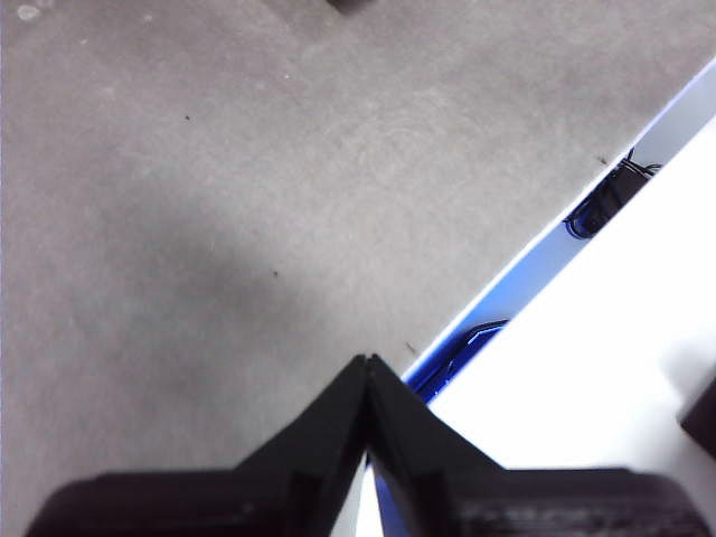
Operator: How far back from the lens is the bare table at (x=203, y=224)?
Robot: 36.9 centimetres
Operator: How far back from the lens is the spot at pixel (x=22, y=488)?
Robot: 30.8 centimetres
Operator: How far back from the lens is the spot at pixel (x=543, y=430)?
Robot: 33.5 centimetres
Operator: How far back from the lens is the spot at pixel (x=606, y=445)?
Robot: 33.4 centimetres
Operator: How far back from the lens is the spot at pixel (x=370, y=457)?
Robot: 11.6 centimetres
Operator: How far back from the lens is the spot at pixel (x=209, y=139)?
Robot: 39.1 centimetres
